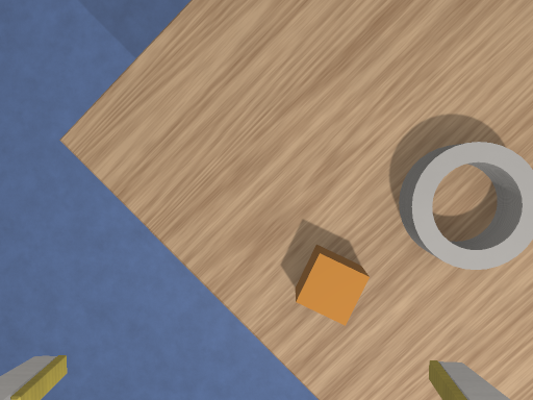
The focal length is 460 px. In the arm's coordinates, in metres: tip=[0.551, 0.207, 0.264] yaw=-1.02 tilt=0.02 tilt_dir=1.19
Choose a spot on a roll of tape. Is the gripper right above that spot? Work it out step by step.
Roll of tape: at (505, 221)
Spot straight below the gripper: (278, 222)
Error right in the image ≈ 0.207 m
Error up in the image ≈ 0.004 m
Image right, in the arm's axes = (cos(yaw), sin(yaw)) = (cos(-1.02), sin(-1.02)) = (0.523, -0.852)
Image up, in the arm's axes = (-sin(yaw), cos(yaw)) = (0.852, 0.523)
Move = error right · image right + error up · image up = 0.207 · (0.523, -0.852) + 0.004 · (0.852, 0.523) = (0.112, -0.174) m
New position = tip + move = (0.551, 0.207) + (0.112, -0.174) = (0.663, 0.033) m
Length of the move = √(0.112² + (-0.174)²) = 0.207 m
Lined up (within 0.02 m)? 0.207 ≥ 0.02, so no
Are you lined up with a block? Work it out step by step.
Block: at (331, 284)
Spot straight below the gripper: (278, 222)
Error right in the image ≈ 0.048 m
Error up in the image ≈ -0.050 m
Image right, in the arm's axes = (cos(yaw), sin(yaw)) = (cos(-1.02), sin(-1.02)) = (0.523, -0.852)
Image up, in the arm's axes = (-sin(yaw), cos(yaw)) = (0.852, 0.523)
Move = error right · image right + error up · image up = 0.048 · (0.523, -0.852) + (-0.050) · (0.852, 0.523) = (-0.017, -0.067) m
New position = tip + move = (0.551, 0.207) + (-0.017, -0.067) = (0.534, 0.140) m
Length of the move = √((-0.017)² + (-0.067)²) = 0.069 m
Lined up (within 0.02 m)? 0.069 ≥ 0.02, so no
